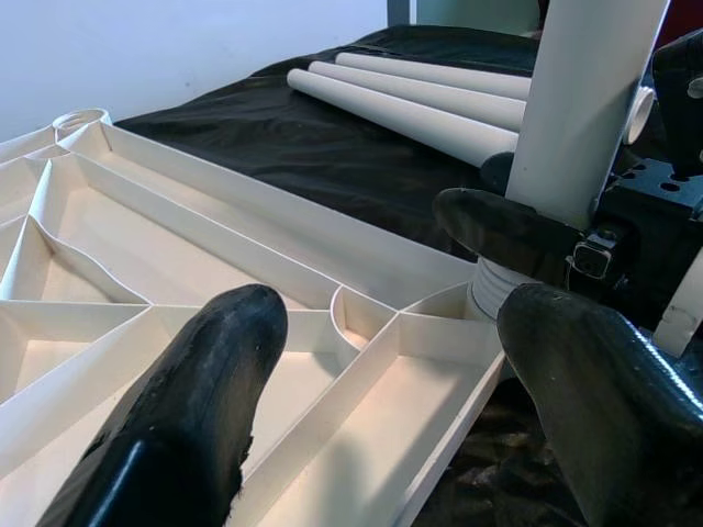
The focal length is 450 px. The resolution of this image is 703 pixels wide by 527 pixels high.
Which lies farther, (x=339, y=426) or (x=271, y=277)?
(x=271, y=277)

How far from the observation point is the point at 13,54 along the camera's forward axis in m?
0.507

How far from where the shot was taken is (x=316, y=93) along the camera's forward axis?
507 mm

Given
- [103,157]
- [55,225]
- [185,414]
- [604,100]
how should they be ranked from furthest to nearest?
[103,157] > [55,225] > [604,100] > [185,414]

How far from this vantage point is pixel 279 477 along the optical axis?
184mm

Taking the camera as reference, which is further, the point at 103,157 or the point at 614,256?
the point at 103,157

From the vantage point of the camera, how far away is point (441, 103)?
1.414ft

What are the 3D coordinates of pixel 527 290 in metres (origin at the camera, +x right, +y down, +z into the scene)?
(0.037, 0.006, 0.095)

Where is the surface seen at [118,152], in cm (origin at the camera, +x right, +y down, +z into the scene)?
(-23.5, -11.0, 43.7)

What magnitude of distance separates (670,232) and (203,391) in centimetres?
14.9

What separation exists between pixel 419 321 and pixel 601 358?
15.2 centimetres

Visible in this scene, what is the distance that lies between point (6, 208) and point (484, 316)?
39.1 cm

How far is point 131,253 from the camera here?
12.89 inches

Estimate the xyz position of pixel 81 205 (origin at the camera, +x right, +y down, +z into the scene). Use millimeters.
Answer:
(-235, -49, 380)

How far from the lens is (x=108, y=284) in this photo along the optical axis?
0.890 ft

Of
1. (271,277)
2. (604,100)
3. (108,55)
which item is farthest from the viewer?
(108,55)

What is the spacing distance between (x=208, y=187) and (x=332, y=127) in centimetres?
16.0

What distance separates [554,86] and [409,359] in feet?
0.455

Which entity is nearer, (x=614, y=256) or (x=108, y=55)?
(x=614, y=256)

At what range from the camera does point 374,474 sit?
18.7cm

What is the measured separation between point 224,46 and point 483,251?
27.02 inches

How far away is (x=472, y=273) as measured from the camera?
227 millimetres

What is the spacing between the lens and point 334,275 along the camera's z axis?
0.909 feet
